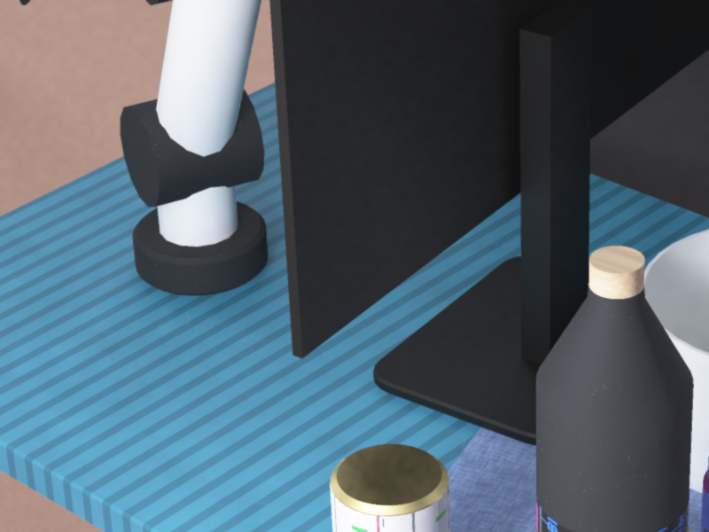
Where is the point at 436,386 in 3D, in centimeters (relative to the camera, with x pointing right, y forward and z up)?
(6.1, 168.4, -8.9)

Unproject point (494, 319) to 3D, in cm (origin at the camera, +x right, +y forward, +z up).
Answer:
(10.8, 176.1, -4.1)

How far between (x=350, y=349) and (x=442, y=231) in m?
0.214

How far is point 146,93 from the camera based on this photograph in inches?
164.04

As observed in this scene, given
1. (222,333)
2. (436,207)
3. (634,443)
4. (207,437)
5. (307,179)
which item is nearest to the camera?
(634,443)

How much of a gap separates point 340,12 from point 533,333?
0.390 m

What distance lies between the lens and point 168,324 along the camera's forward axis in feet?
5.887

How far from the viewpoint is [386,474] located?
141.9 centimetres

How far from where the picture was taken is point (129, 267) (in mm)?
1875

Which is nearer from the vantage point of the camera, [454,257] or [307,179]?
[307,179]

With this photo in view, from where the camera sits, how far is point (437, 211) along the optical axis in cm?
155.4

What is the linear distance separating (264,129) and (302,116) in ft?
2.269

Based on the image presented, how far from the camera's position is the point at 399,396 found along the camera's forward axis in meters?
1.688

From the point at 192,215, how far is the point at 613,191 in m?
0.378

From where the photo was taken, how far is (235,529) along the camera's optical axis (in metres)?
1.561

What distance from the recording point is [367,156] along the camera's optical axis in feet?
4.799

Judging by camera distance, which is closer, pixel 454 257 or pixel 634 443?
pixel 634 443
